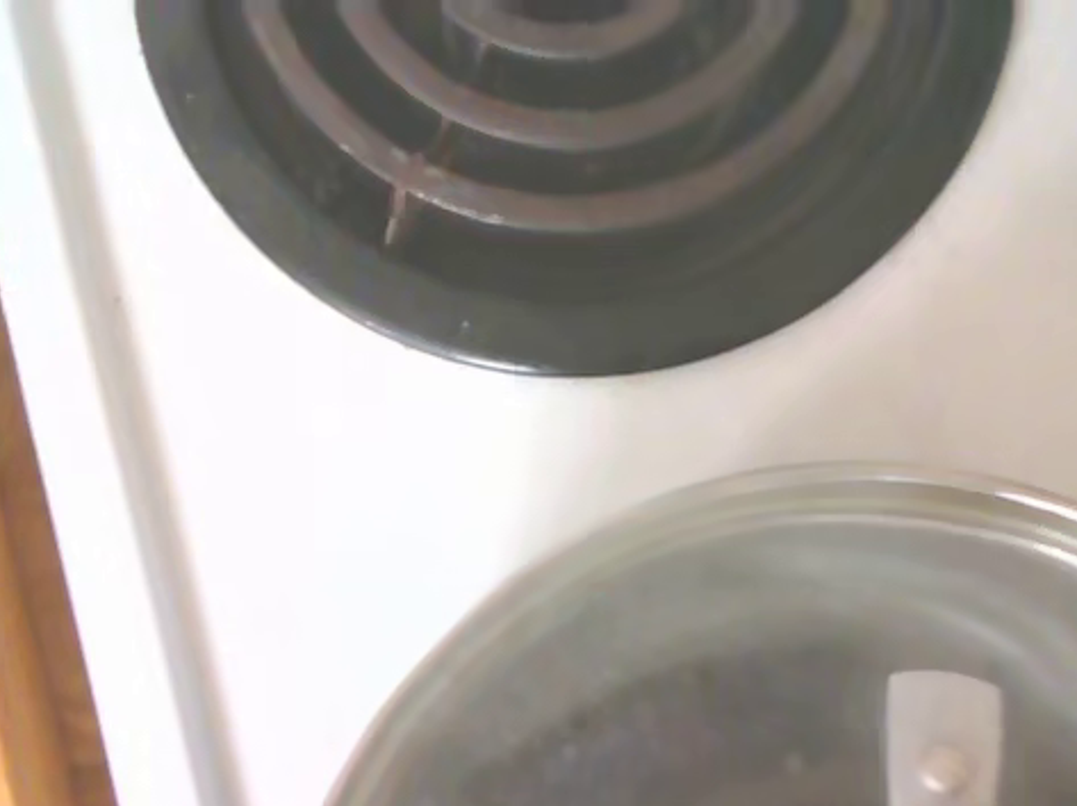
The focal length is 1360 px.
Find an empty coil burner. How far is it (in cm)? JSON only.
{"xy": [577, 160], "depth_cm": 28.4}
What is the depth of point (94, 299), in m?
0.29
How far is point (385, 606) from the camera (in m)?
0.29
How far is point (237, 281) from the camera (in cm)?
29.2
